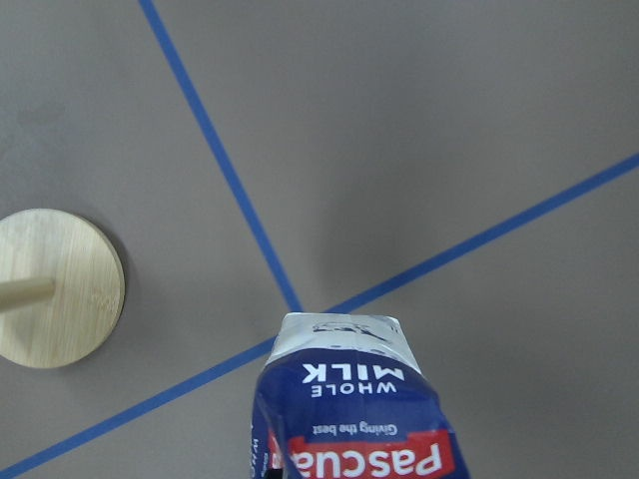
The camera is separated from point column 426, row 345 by 40.8 cm.
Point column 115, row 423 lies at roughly 41.4 cm from the camera.
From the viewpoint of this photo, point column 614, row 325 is 40.5 cm away.
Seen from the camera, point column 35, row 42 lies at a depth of 40.5 cm.
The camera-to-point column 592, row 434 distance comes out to 40.9 cm.
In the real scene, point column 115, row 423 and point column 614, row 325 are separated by 45.0 cm, point to point.
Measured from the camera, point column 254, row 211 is 40.7 cm away.
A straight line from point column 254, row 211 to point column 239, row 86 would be 10.9 cm long.
